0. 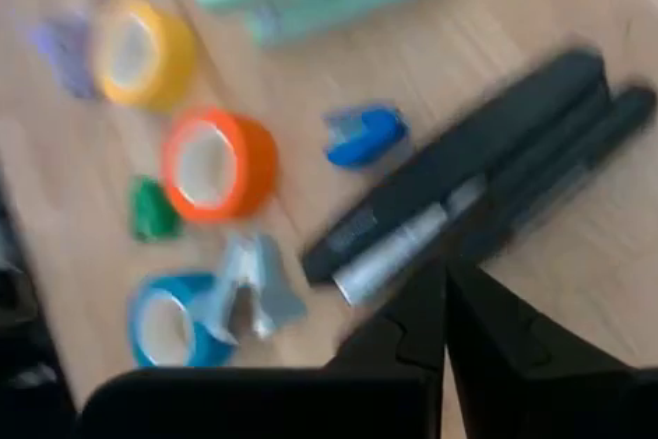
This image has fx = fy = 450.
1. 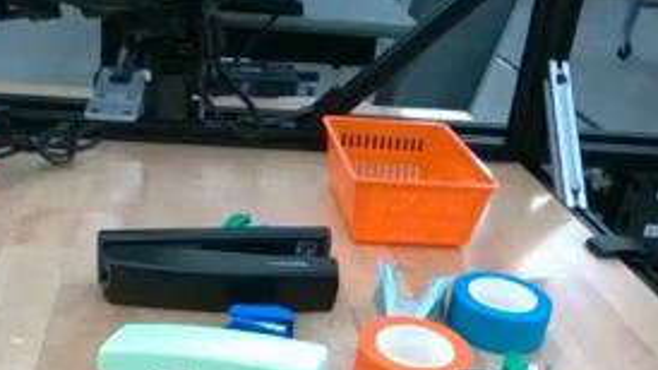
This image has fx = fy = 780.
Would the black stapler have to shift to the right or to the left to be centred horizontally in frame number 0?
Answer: Left.
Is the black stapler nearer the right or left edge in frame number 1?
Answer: Left.
